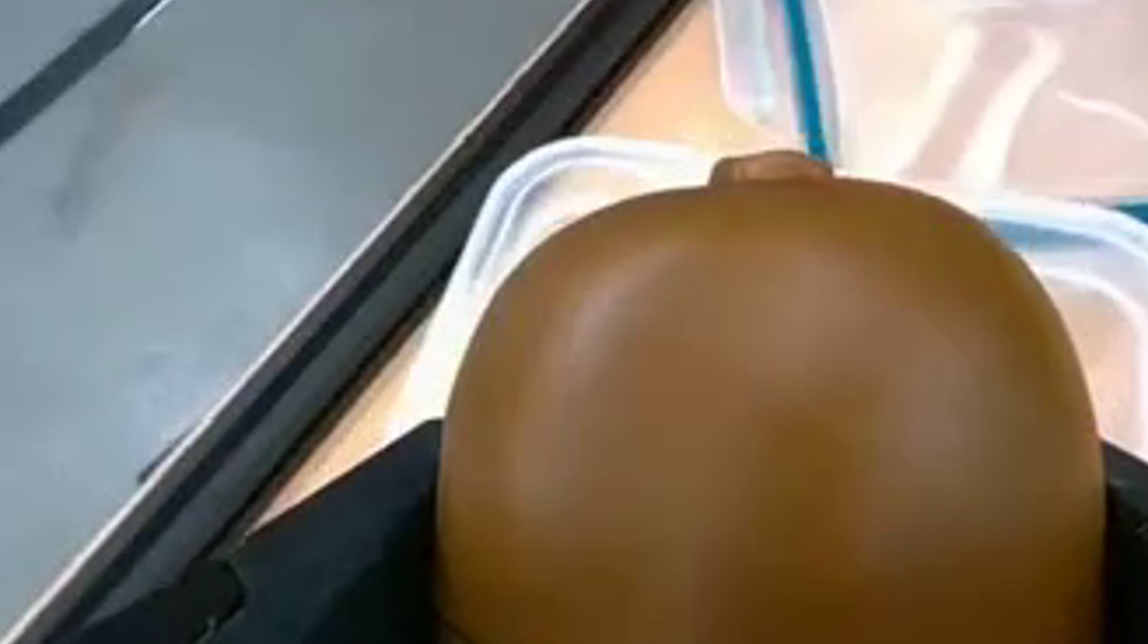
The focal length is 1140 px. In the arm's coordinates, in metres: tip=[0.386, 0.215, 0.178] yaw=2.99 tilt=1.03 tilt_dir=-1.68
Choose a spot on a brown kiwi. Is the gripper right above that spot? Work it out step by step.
Brown kiwi: at (761, 516)
Spot straight below the gripper: (752, 475)
Error right in the image ≈ 0.000 m
Error up in the image ≈ -0.019 m
Image right, in the arm's axes = (cos(yaw), sin(yaw)) = (cos(2.99), sin(2.99)) = (-0.989, 0.151)
Image up, in the arm's axes = (-sin(yaw), cos(yaw)) = (-0.151, -0.989)
Move = error right · image right + error up · image up = 0.000 · (-0.989, 0.151) + (-0.019) · (-0.151, -0.989) = (0.003, 0.019) m
Goal = tip + move = (0.386, 0.215) + (0.003, 0.019) = (0.389, 0.234) m
Distance to move = √(0.003² + 0.019²) = 0.019 m
Lined up (within 0.02 m)? 0.019 < 0.02, so yes
